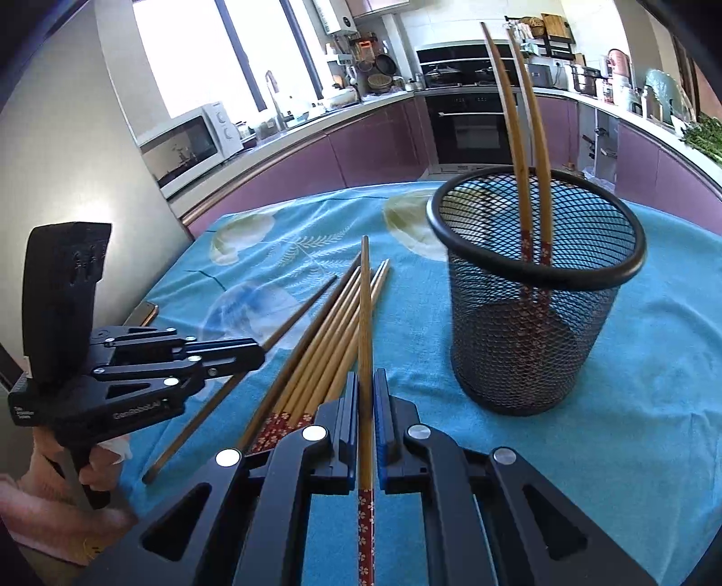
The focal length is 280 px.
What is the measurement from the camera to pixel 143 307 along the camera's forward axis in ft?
1.07

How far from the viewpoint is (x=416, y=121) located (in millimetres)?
1824

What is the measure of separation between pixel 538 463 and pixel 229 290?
31.2cm

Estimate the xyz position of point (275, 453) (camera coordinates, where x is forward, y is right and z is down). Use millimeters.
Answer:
(68, -25, 40)

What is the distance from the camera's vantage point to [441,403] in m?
0.14

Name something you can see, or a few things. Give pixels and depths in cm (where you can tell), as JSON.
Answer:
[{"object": "bamboo chopstick", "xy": [364, 316]}, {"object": "phone", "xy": [142, 313], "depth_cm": 31.3}, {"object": "microwave", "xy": [189, 144], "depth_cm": 64.6}, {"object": "black mesh holder", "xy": [534, 288]}]

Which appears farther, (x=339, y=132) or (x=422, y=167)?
(x=422, y=167)

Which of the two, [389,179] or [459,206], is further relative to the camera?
[389,179]

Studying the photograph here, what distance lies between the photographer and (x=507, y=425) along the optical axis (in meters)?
0.12

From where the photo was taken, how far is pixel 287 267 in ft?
0.91

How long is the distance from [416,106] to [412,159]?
1.674 feet

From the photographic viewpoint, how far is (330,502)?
0.380ft

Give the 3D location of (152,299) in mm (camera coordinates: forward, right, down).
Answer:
(346, -335, -20)

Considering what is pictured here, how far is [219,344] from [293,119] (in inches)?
66.47

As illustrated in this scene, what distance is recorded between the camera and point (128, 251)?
1.202ft

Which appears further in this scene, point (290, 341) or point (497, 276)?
point (290, 341)

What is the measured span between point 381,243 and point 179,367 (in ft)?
0.67

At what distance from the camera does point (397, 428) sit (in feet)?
0.28
